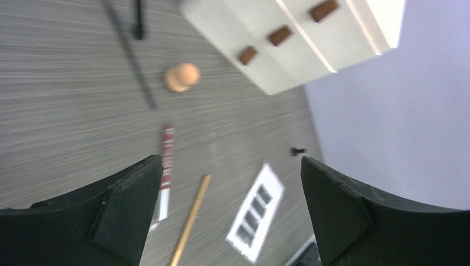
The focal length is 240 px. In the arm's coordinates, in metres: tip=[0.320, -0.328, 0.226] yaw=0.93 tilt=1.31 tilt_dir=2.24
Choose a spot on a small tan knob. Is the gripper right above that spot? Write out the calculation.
Small tan knob: pixel (182, 76)
Spot straight below the gripper: (115, 189)
Offset right in the picture ≈ 0.052 m
Offset up in the picture ≈ 0.160 m
Picture right, in the arm's axes = (cos(yaw), sin(yaw)) = (cos(0.93), sin(0.93)) = (0.598, 0.802)
Picture up, in the arm's axes = (-sin(yaw), cos(yaw)) = (-0.802, 0.598)
Move = offset right × picture right + offset up × picture up = 0.052 × (0.598, 0.802) + 0.160 × (-0.802, 0.598) = (-0.097, 0.137) m
New position = tip + move = (0.320, -0.328) + (-0.097, 0.137) = (0.223, -0.191) m
Length of the move = √((-0.097)² + 0.137²) = 0.168 m
Lined up (within 0.02 m)? 0.168 ≥ 0.02, so no
